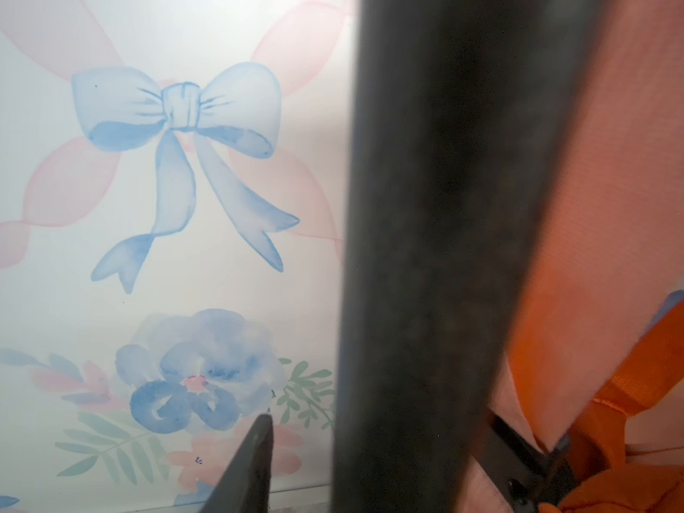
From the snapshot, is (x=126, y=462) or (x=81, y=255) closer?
(x=81, y=255)

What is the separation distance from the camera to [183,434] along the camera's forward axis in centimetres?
27.8

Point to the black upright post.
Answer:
(437, 266)

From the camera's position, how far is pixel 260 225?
238mm

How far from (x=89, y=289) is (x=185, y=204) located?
104 mm

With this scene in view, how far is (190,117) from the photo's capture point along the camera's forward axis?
201 mm

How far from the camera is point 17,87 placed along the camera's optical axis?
16.9cm

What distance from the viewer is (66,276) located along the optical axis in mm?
208

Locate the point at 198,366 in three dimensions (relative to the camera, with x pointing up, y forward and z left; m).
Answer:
(-0.098, 0.261, 0.137)

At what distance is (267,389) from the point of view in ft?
0.946

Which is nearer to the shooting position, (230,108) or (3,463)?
(230,108)

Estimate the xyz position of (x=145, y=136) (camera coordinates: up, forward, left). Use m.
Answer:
(0.081, 0.196, 0.142)

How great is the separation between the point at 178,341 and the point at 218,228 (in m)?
0.107

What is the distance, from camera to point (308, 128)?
225 millimetres

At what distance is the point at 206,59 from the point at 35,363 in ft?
0.895

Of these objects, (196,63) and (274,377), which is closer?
(196,63)

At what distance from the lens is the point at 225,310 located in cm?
25.1

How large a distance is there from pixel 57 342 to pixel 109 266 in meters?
0.081
